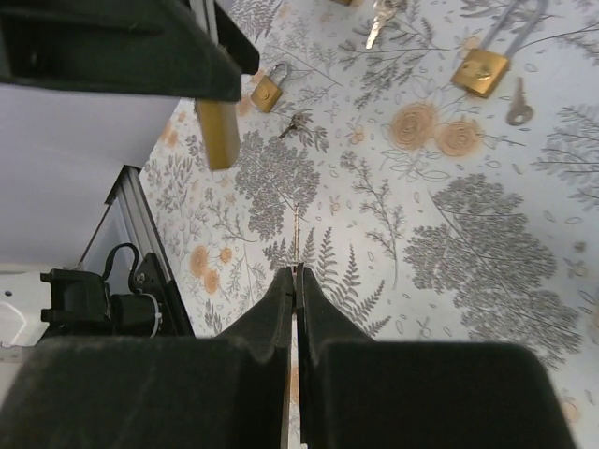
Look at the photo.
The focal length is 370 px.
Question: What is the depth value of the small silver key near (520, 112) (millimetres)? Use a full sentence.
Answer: The range from the camera to the small silver key near (520, 112) is 241 mm.

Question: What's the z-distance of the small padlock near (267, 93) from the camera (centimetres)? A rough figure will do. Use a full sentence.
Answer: The distance between the lens and the small padlock near (267, 93) is 41 cm.

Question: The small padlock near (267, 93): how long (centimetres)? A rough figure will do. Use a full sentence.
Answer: The longest visible dimension of the small padlock near (267, 93) is 6 cm.

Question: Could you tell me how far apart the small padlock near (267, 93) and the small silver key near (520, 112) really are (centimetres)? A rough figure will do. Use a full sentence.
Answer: The distance from the small padlock near (267, 93) to the small silver key near (520, 112) is 26 cm.

